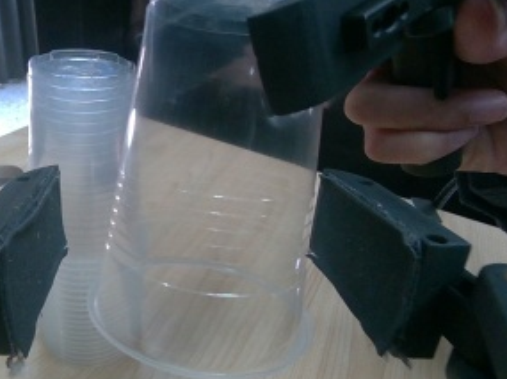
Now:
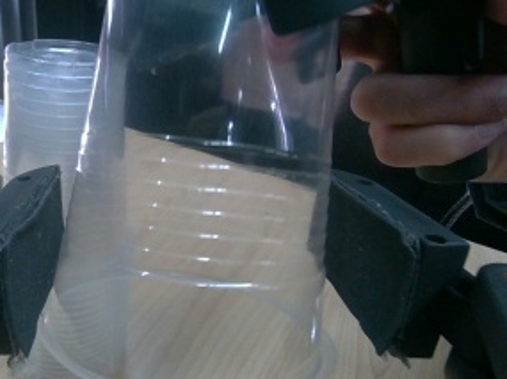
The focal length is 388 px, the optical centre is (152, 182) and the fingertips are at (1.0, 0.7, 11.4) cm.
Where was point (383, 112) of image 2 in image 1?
[372, 118]
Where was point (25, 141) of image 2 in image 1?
[48, 146]
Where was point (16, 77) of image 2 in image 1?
[40, 90]
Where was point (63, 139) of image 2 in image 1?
[82, 144]
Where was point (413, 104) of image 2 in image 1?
[396, 113]
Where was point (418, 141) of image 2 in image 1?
[401, 143]
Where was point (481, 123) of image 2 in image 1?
[454, 131]
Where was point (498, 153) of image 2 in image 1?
[473, 150]
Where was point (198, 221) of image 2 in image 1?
[204, 211]
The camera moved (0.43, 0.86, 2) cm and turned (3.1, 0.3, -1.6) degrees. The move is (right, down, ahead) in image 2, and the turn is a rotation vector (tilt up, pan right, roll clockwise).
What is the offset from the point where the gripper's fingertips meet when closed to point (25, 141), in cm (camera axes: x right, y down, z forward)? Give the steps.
Same point in image 1: (48, 146)
Lens distortion: small
With the camera's turn undone = (48, 146) rotated by (-3.1, -0.3, 1.6) degrees = (47, 164)
Disparity in y = 164 - 141 = 23 px
Pixels from centre = 164 - 182 = -18 px
Depth = (focal length · move down - pixels from centre · move ahead) / disparity = (388 · 0.86 - (-18) · 2) / 23 = (333.68 - (-36)) / 23 = 369.68 / 23 = 16.1 cm
Right of the camera = (x - centre x) · depth / focal length = (25 - 152) · 16.1 / 388 = -5.3 cm
Down from the camera = (y - centre y) · depth / focal length = (141 - 182) · 16.1 / 388 = -1.7 cm
Offset = (right, down, depth) - fingertips = (-5.3, -1.7, 16.1) - (1.0, 0.7, 11.4) = (-6.3, -2.4, 4.7) cm
Between the fingers? no
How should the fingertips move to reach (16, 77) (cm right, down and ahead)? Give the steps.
Same point in image 1: (40, 90)
Lens distortion: small
With the camera's turn undone = (40, 90) rotated by (-3.1, -0.3, 1.6) degrees = (41, 109)
Disparity in y = 109 - 77 = 32 px
Pixels from centre = 109 - 182 = -73 px
Depth = (focal length · move down - pixels from centre · move ahead) / disparity = (388 · 0.86 - (-73) · 2) / 32 = (333.68 - (-146)) / 32 = 479.68 / 32 = 15.0 cm
Right of the camera = (x - centre x) · depth / focal length = (16 - 152) · 15.0 / 388 = -5.3 cm
Down from the camera = (y - centre y) · depth / focal length = (77 - 182) · 15.0 / 388 = -4.1 cm
Offset = (right, down, depth) - fingertips = (-5.3, -4.1, 15.0) - (1.0, 0.7, 11.4) = (-6.3, -4.8, 3.6) cm
Between the fingers? no
